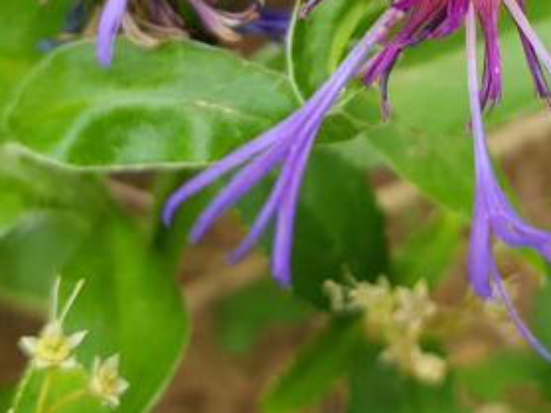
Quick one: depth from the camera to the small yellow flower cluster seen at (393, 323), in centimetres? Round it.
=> Roughly 20 centimetres from the viewpoint.
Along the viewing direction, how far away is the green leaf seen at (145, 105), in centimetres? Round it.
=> About 18 centimetres from the camera.
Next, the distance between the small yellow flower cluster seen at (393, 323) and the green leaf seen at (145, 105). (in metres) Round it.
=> They're about 0.04 metres apart.
